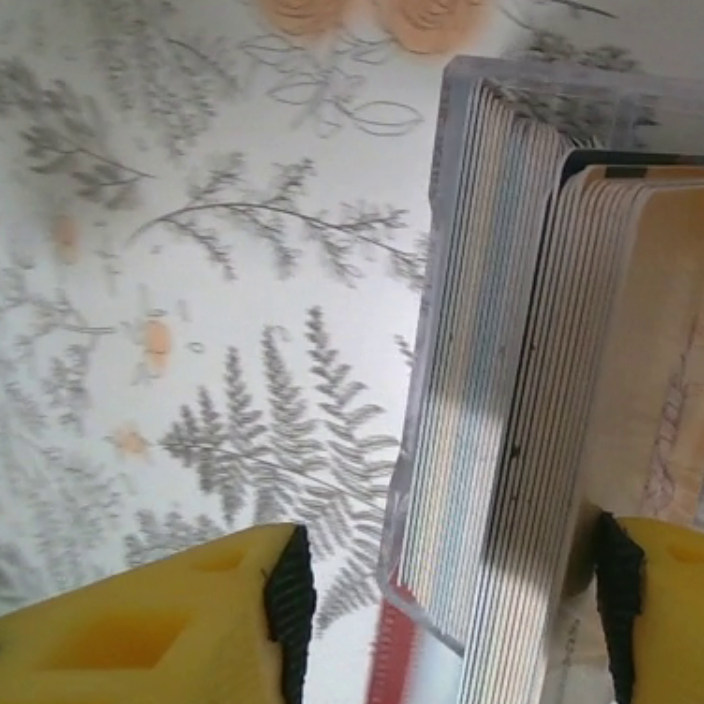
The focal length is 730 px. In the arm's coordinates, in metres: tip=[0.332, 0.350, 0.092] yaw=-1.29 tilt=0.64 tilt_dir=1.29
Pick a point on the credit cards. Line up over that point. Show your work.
Credit cards: at (532, 349)
Spot straight below the gripper: (465, 545)
Error right in the picture: about 0.010 m
Error up in the picture: about 0.026 m
Picture right, in the arm's axes = (cos(yaw), sin(yaw)) = (cos(-1.29), sin(-1.29)) = (0.277, -0.961)
Picture up, in the arm's axes = (-sin(yaw), cos(yaw)) = (0.961, 0.277)
Move = error right * picture right + error up * picture up = 0.010 * (0.277, -0.961) + 0.026 * (0.961, 0.277) = (0.028, -0.002) m
Target = tip + move = (0.332, 0.350) + (0.028, -0.002) = (0.360, 0.348) m
Length of the move = sqrt(0.028^2 + (-0.002)^2) = 0.028 m
Already lined up (within 0.02 m)? 0.028 >= 0.02, so no
